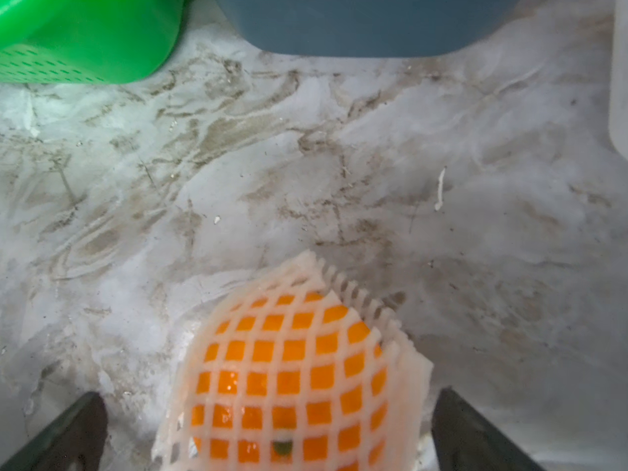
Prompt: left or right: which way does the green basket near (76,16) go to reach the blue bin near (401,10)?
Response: right

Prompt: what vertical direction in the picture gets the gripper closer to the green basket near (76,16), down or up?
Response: up

